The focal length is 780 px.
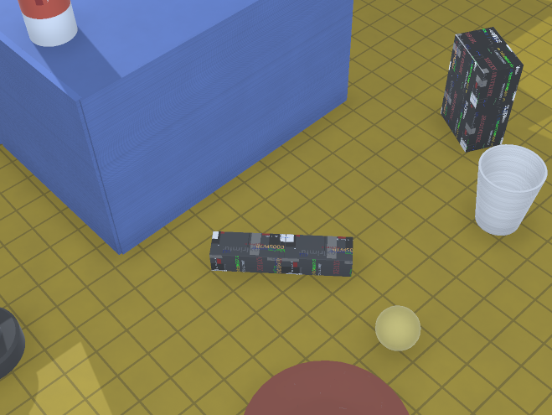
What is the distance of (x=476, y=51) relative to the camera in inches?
44.70

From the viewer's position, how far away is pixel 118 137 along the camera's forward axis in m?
0.96

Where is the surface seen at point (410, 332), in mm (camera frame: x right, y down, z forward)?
(165, 153, 952)

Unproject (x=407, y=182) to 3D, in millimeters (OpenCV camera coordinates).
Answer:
(200, -38, 1182)

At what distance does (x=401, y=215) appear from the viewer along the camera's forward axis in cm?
113.8

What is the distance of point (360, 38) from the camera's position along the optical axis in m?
1.42

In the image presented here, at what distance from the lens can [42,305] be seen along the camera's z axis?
1.05 metres

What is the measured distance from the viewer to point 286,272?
1.07 meters

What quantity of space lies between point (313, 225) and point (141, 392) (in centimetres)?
34.7

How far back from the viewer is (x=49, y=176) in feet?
3.77

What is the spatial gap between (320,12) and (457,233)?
374mm

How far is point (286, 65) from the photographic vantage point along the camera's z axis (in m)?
1.14

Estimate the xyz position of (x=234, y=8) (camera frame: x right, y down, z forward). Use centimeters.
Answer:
(-5.4, -25.5, 100.0)

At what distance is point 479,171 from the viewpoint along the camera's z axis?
3.452 ft

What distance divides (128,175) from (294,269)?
257 millimetres
